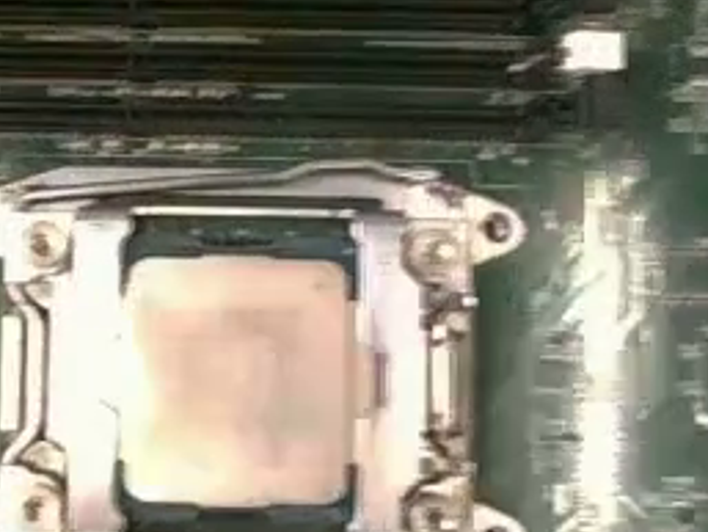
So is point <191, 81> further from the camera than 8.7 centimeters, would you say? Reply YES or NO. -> YES
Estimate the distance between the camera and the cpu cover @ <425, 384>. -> 19.7 centimeters
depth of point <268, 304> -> 19.2 centimeters
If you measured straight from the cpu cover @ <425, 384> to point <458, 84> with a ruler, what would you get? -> 5.5 centimeters
